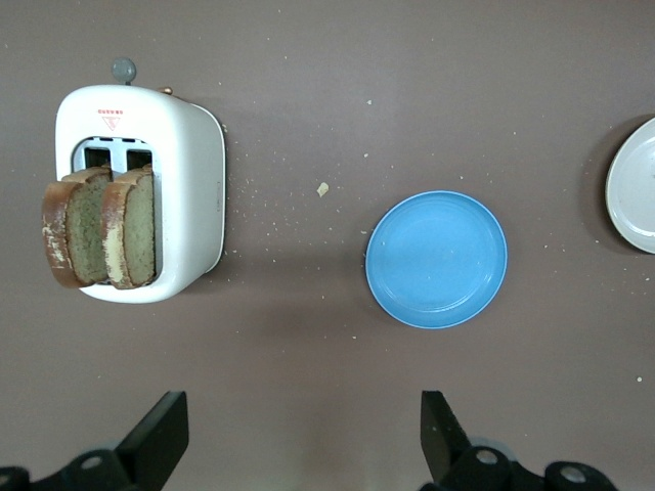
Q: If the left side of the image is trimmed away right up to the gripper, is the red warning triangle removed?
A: Yes
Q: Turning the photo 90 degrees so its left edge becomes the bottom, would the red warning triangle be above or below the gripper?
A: Below
